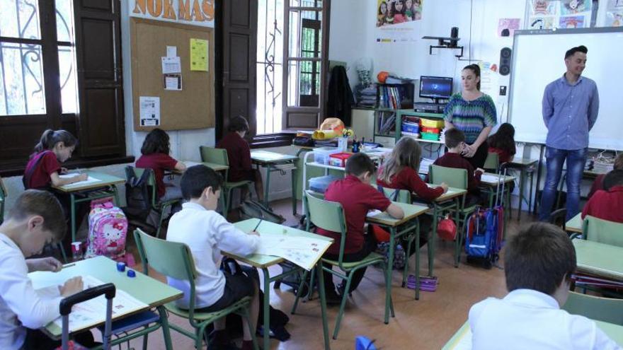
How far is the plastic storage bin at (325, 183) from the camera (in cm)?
454.3
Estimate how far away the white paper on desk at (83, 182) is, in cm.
407.8
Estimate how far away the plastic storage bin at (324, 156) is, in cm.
516.0
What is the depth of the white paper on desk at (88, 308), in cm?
178.3
